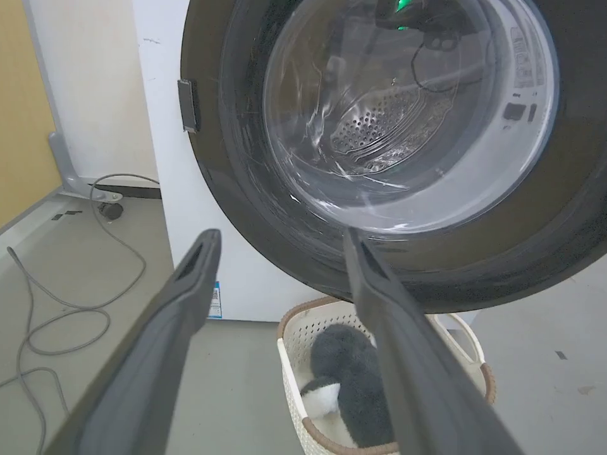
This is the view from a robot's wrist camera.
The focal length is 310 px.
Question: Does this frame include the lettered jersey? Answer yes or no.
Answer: No.

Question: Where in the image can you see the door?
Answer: (227,170)

